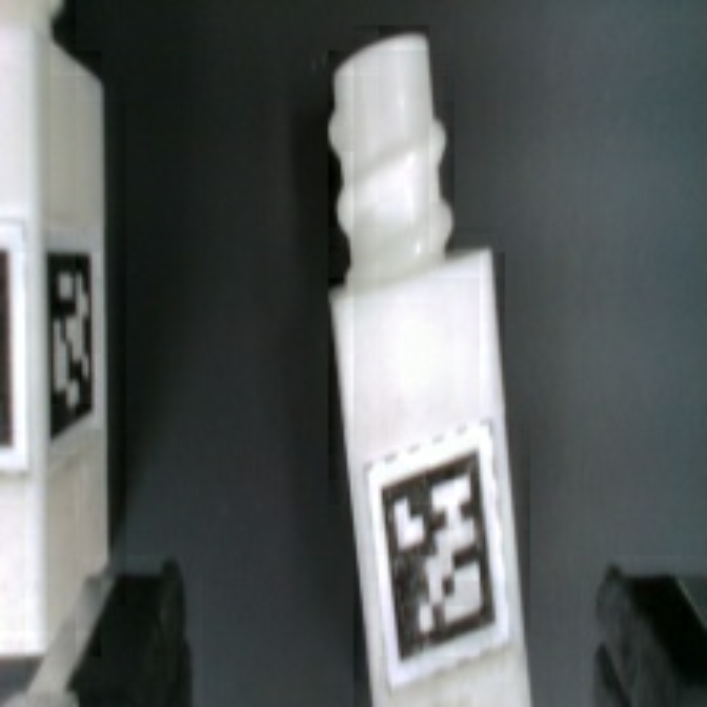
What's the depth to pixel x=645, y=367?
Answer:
Around 5.2 in.
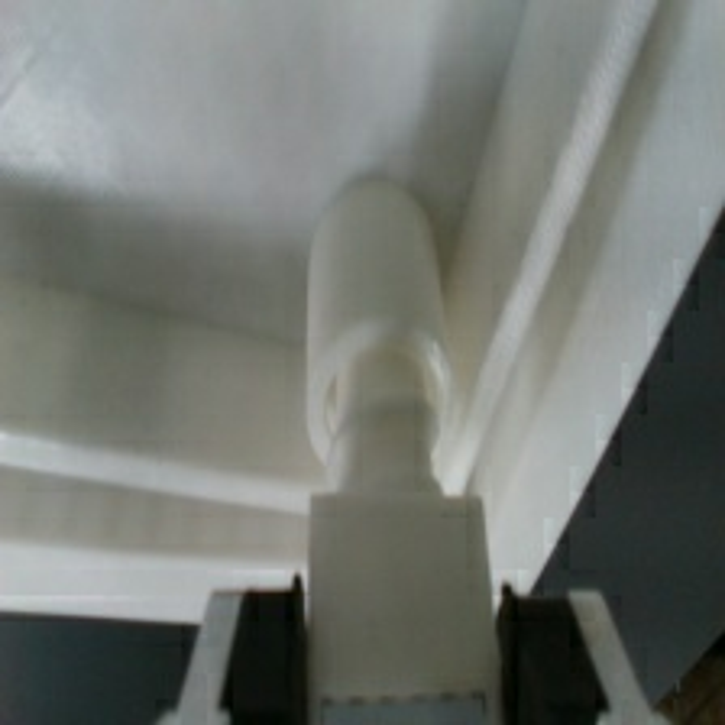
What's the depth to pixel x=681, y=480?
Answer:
Around 7.3 in.
